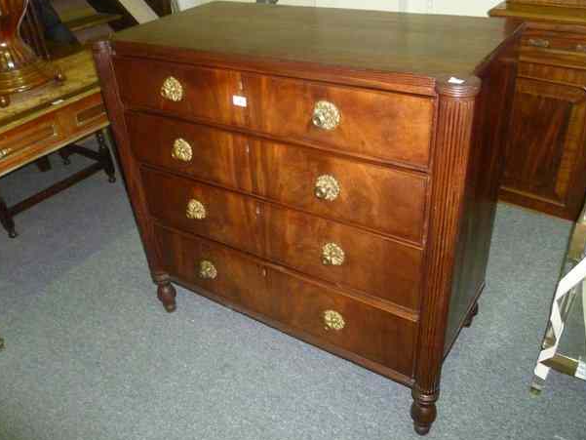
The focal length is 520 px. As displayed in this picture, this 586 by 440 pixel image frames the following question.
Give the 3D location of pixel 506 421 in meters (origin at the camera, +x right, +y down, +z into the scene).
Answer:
(0.73, 0.69, 1.79)

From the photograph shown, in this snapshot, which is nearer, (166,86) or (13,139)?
(166,86)

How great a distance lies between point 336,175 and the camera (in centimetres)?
147

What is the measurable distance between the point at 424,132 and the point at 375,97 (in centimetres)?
15

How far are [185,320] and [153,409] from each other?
0.47 metres

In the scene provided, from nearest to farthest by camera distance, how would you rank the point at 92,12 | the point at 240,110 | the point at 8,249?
1. the point at 240,110
2. the point at 8,249
3. the point at 92,12

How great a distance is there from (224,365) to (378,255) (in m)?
0.91

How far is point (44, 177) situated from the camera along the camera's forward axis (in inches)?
139

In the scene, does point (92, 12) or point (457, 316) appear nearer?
point (457, 316)

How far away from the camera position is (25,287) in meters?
2.58

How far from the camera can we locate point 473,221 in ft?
5.19

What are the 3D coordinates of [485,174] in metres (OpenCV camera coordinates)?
(0.58, -0.14, 1.56)

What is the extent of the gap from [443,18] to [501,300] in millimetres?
1263

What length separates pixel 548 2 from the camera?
7.82 ft

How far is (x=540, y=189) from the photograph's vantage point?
271 centimetres

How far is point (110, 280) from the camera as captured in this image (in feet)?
8.51

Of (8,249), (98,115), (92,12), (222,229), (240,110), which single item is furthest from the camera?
(92,12)

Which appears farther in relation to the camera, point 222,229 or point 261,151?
point 222,229

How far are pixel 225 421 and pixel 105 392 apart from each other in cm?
51

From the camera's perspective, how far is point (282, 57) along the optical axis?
1.39m

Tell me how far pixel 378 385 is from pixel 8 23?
2.08m

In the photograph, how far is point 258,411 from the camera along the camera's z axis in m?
1.90

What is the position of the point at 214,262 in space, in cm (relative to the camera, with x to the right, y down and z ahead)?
(-31, 17, 204)
